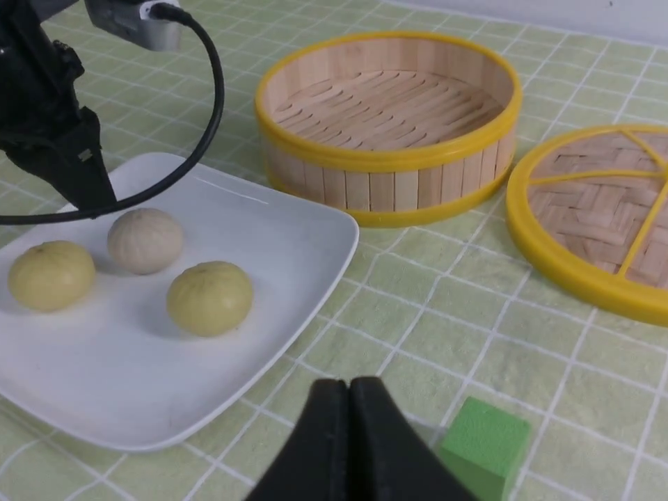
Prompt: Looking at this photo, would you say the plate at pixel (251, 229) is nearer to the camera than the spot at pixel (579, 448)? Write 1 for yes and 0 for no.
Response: 0

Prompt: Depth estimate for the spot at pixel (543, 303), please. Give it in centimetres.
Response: ~43.1 cm

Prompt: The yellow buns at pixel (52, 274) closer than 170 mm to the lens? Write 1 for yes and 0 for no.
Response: 0

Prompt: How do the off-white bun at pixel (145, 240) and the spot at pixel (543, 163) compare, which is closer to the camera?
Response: the off-white bun at pixel (145, 240)

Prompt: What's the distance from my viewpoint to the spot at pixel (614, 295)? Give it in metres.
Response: ~0.415 m

